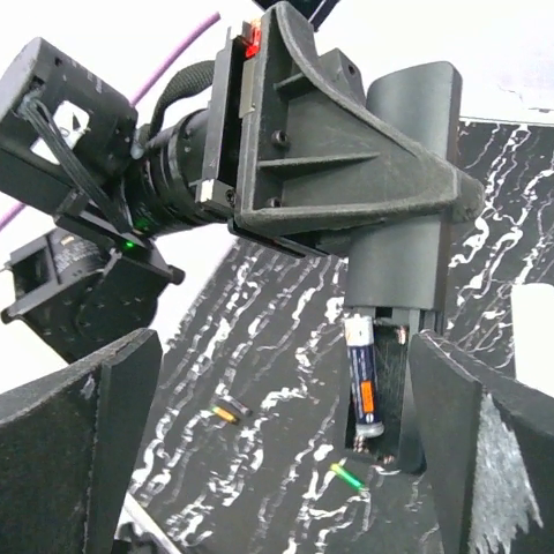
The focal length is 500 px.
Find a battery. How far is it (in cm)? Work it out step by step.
Location: (359, 328)
Edge pixels: (357, 314), (370, 438)
Apparent size = sqrt((370 - 357)^2 + (438 - 314)^2) = 125 px
Real size ≈ 4.3 cm
Distance = focal length * real size / apparent size = 500 * 4.3 / 125 = 17.2 cm
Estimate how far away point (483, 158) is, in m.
0.695
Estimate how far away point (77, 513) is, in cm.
9.7
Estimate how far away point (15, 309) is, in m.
0.260
